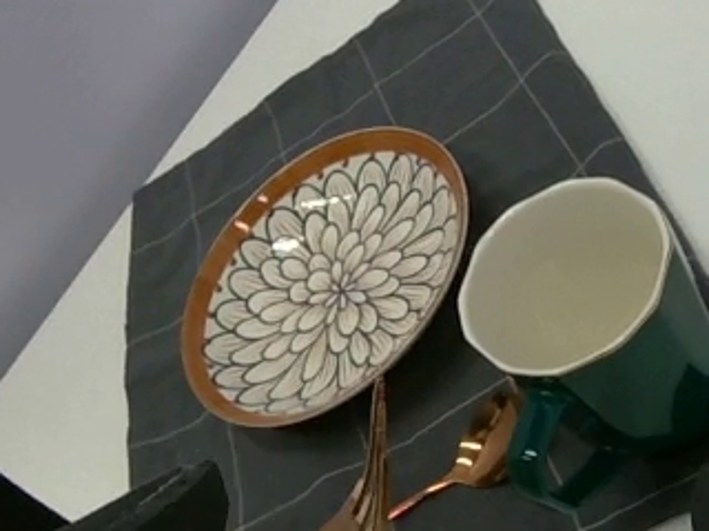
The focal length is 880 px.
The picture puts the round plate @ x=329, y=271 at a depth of 56 centimeters.
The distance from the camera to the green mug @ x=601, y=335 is 30 centimeters.
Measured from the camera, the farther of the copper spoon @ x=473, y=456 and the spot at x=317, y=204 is the spot at x=317, y=204.
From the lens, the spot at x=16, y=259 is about 79 centimeters away.
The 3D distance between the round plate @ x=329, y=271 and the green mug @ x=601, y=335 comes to 28 centimeters.
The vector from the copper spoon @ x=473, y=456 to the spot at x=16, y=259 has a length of 52 centimeters.
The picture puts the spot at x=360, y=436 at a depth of 47 centimeters.
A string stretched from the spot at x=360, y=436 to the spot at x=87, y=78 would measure 46 centimeters.
